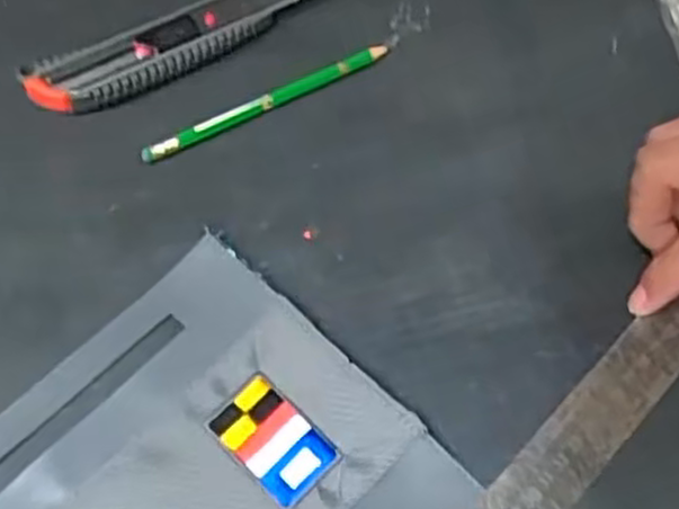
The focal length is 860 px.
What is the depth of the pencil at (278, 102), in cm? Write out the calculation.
Edges: (142, 160), (389, 48)
Physical size across the view ≈ 13.6 cm
Size in the image = √((389 − 142)² + (160 − 48)²) = 271 px
Distance from the camera = focal length × physical size / size in the image = 860 × 13.6 / 271 = 43.2 cm
